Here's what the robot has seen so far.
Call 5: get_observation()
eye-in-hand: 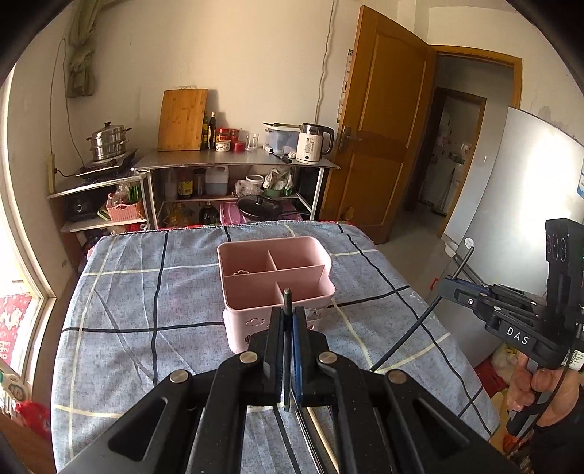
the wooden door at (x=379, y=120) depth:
1.26 meters
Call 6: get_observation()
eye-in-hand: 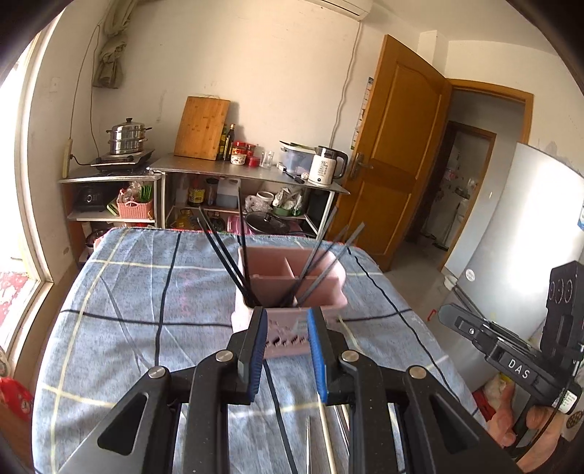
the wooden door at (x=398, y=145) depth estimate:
1.34 meters
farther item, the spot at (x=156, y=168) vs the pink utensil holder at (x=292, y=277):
The spot at (x=156, y=168)
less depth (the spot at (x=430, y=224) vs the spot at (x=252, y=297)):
The spot at (x=252, y=297)
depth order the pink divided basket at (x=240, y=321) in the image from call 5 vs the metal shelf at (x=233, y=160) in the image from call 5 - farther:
The metal shelf
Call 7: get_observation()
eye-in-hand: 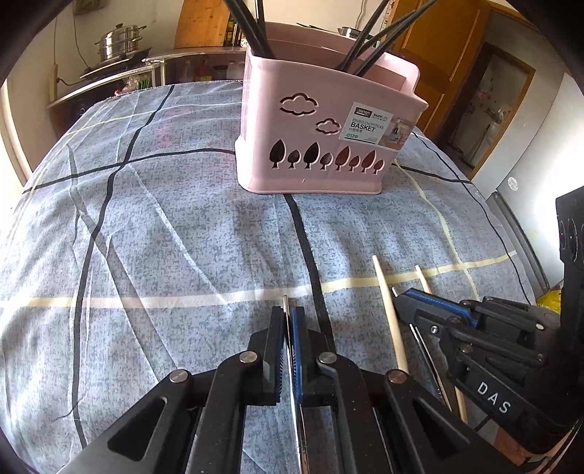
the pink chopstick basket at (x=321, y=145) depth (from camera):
0.16 meters
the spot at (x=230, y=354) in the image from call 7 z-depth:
0.11 meters
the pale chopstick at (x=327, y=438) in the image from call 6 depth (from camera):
0.22 meters
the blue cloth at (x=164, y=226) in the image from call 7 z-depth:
0.14 meters
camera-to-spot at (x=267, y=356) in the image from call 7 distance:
0.08 meters
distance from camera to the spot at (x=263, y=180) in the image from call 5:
1.55 meters
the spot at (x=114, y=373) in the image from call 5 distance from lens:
0.22 meters
